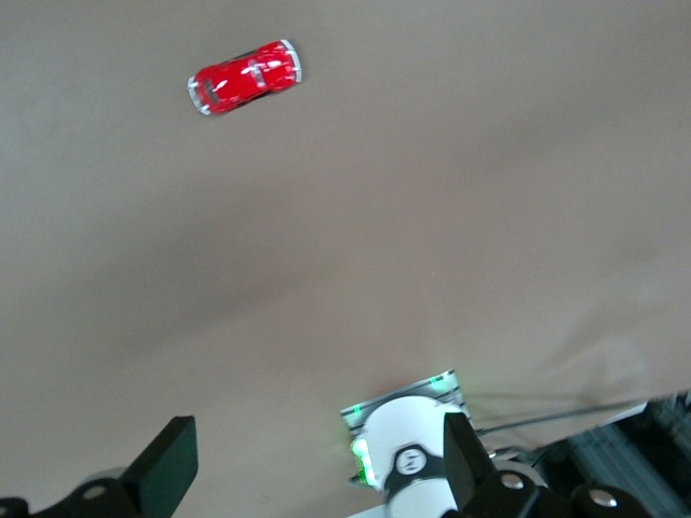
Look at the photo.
Question: How long is the toy at pixel [221, 86], as best you can tell?
(A) 122 mm (B) 69 mm (C) 39 mm
Answer: A

